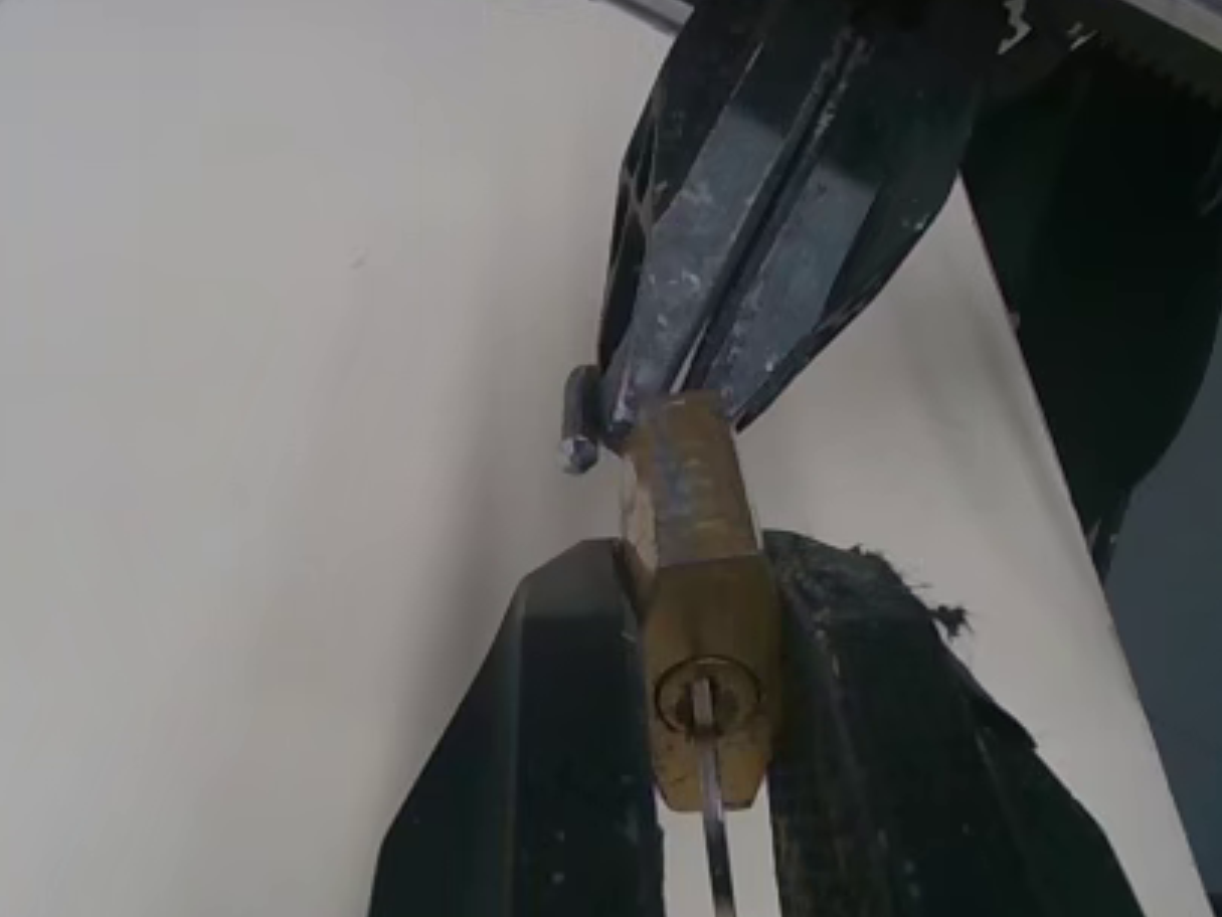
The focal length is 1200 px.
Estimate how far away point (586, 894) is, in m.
0.061
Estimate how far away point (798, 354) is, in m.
0.118
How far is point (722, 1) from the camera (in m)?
0.131
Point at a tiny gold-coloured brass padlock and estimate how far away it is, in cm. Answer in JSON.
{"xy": [698, 598], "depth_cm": 8.6}
